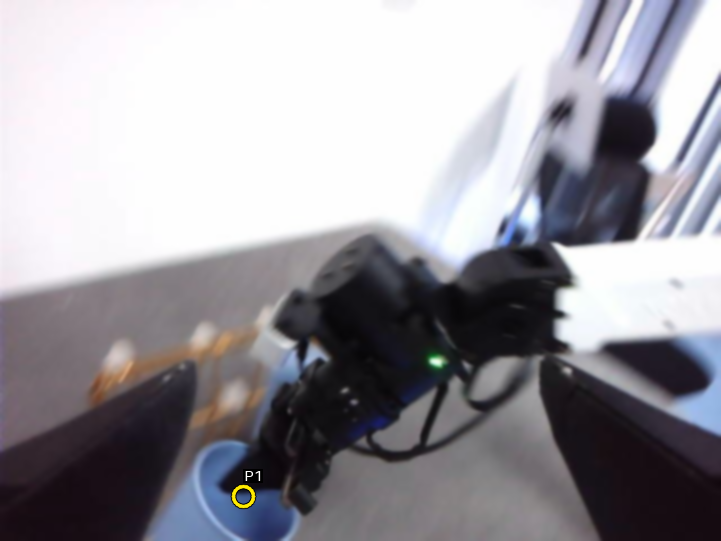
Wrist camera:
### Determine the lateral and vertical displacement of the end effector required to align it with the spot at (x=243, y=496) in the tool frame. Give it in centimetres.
10.0 centimetres left and 23.9 centimetres down to line up with the spot at (x=243, y=496).

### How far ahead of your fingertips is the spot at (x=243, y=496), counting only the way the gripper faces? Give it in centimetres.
Approximately 20.5 centimetres.

